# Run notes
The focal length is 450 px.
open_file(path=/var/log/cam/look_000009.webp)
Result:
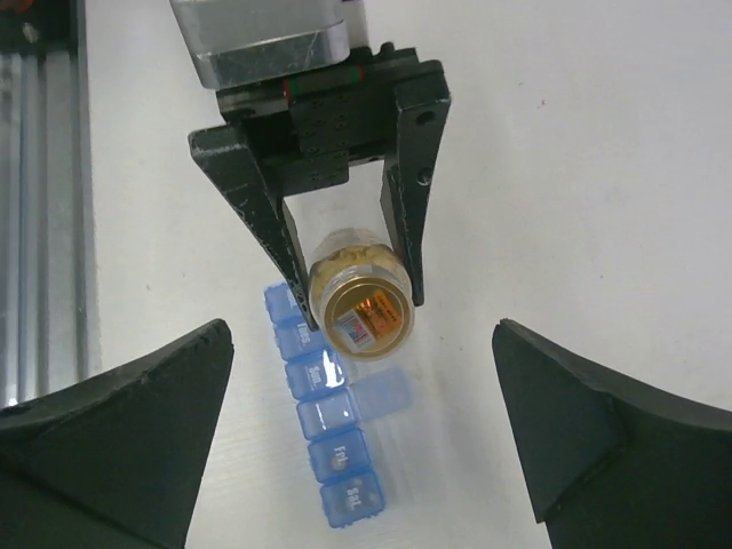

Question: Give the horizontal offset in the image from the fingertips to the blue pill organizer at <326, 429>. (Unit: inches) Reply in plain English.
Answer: Probably 1.1 inches to the left.

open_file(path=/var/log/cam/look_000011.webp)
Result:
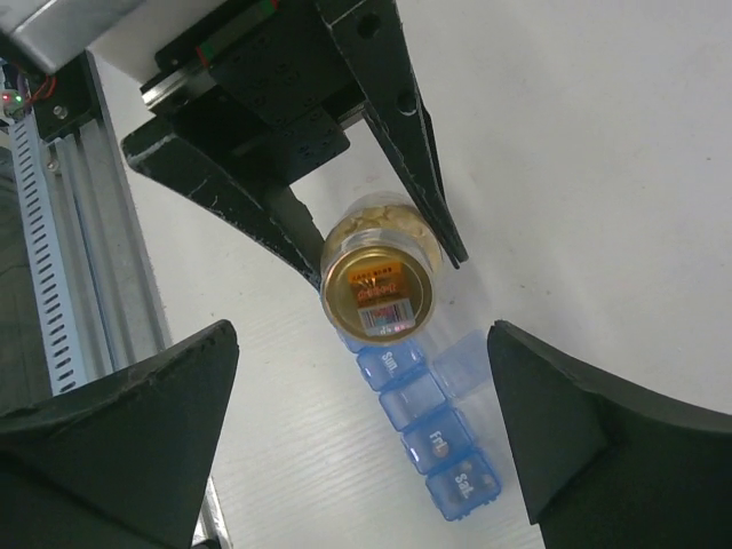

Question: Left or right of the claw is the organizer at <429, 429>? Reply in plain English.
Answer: Going by the photo, right.

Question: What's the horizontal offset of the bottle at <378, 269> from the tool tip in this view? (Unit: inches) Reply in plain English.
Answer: Should be 0.2 inches to the right.

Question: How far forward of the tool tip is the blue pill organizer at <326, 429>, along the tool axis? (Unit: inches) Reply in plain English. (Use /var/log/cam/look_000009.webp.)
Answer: 1.3 inches more.

